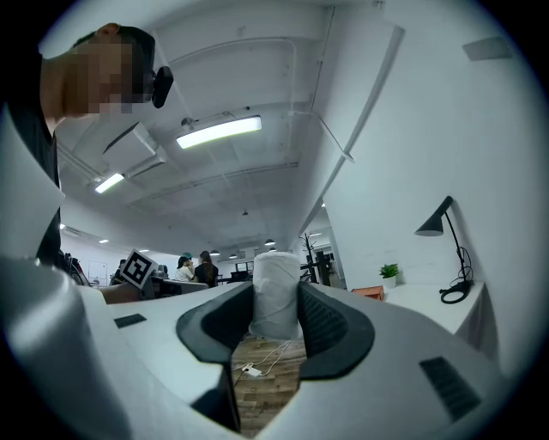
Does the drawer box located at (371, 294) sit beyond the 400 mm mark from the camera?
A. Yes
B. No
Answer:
A
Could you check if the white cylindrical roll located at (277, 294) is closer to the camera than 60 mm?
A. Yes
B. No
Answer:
B
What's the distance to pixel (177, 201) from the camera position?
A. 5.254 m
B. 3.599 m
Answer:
B
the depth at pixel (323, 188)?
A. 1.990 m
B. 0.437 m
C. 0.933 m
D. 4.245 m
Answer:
A
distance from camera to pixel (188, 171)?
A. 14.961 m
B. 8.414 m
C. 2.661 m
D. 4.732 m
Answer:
C
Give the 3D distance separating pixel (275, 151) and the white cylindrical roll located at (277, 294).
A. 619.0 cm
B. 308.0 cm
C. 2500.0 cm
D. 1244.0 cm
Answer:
B
